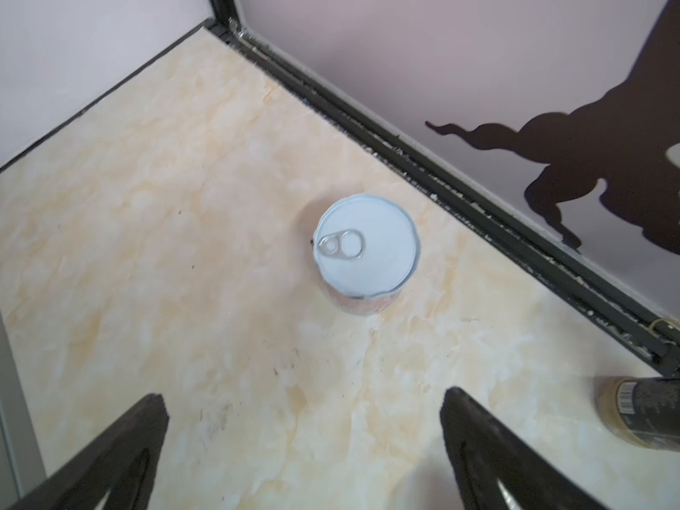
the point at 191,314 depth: 24.9cm.
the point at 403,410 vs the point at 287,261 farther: The point at 287,261.
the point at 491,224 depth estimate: 29.8cm.
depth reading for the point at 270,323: 24.8cm.
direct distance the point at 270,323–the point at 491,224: 22.8cm.
